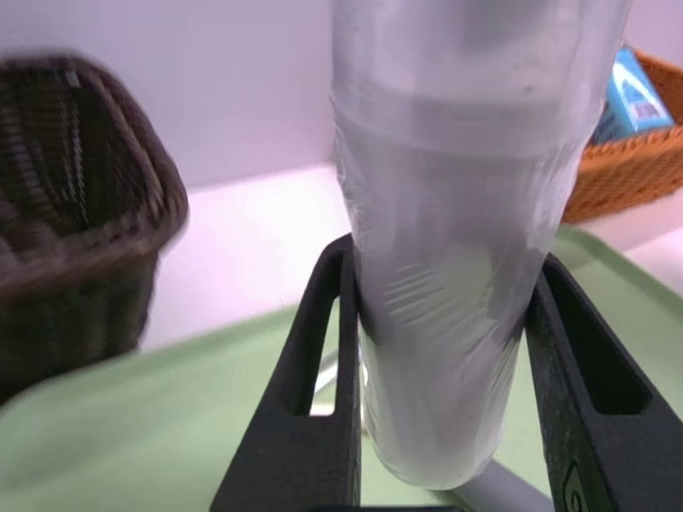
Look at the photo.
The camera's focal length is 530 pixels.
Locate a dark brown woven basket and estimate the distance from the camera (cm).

(x=142, y=252), 20cm

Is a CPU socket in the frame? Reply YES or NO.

NO

